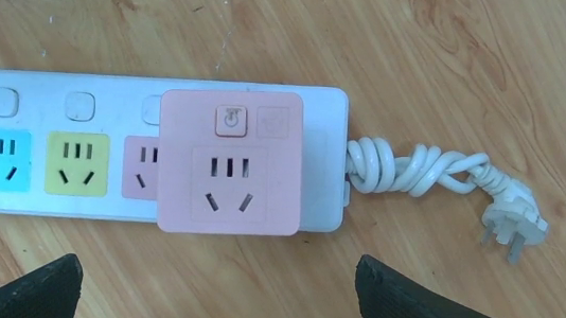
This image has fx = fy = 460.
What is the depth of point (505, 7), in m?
0.275
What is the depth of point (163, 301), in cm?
27.4
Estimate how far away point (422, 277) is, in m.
0.275
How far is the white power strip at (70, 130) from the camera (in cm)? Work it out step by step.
Actual size ≈ 7.7 cm
Edge pixels: (66, 217), (74, 74)
Apparent size = √((74 − 66)² + (217 − 74)²) = 143 px
Depth = focal length × actual size / apparent size = 460 × 7.7 / 143 = 24.8 cm
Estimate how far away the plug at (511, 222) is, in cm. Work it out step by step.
Actual size ≈ 3.2 cm
Edge pixels: (491, 202), (533, 244)
Apparent size = √((533 − 491)² + (244 − 202)²) = 59 px
Depth = focal length × actual size / apparent size = 460 × 3.2 / 59 = 24.9 cm
